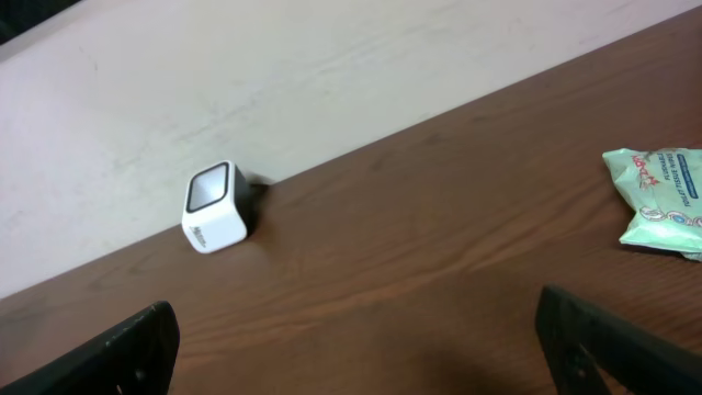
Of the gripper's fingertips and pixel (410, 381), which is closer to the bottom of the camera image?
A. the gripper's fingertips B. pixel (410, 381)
B

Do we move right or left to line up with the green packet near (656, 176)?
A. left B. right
B

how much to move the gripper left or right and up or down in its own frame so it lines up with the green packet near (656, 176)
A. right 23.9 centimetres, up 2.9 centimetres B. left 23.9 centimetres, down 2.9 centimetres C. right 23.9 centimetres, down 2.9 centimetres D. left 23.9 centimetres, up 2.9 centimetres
C

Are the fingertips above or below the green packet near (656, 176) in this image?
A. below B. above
A

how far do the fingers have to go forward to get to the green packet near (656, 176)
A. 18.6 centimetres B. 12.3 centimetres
A

